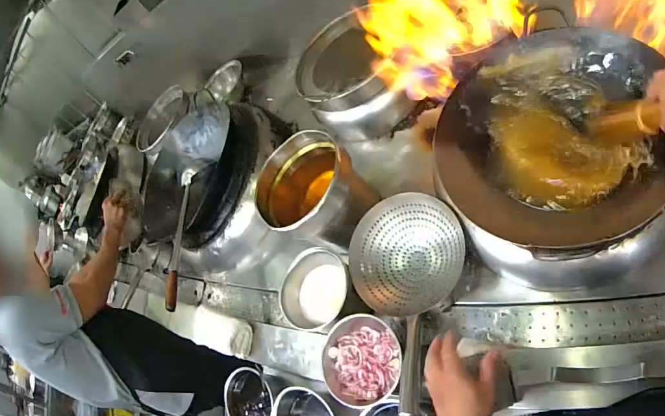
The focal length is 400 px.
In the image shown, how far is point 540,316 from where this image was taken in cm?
61.8

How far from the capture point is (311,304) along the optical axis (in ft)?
2.740

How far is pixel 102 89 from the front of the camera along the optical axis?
2464 millimetres

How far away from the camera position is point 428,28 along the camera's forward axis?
28.06 inches

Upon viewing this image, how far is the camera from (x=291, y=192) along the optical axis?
92.8cm

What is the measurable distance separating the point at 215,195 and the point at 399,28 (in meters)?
0.664

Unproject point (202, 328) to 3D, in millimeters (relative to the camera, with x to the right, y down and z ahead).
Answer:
(-355, 306, 970)

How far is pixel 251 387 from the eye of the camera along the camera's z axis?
0.812 meters

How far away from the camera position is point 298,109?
1.334 m

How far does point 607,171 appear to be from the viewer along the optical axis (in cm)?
53.3

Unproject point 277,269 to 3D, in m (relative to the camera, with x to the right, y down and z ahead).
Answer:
(-0.158, 0.167, 1.095)

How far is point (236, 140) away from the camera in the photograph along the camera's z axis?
1116 millimetres

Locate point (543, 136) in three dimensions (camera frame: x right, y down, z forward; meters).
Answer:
(0.372, -0.127, 0.634)
